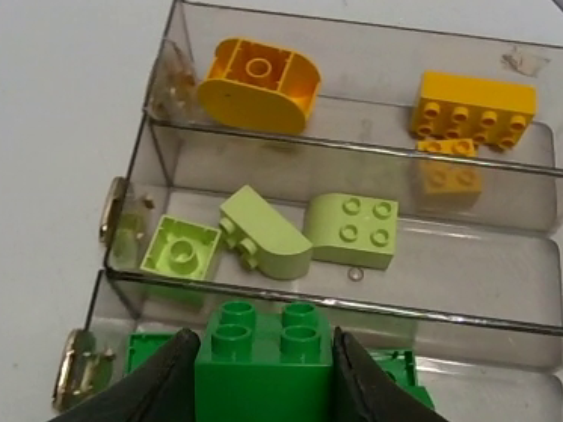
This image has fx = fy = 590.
[request] Find the depth of the green brick near x=263, y=368. Round it. Use a full sentence.
[reply] The distance from the camera to the green brick near x=263, y=368 is 0.13 metres.
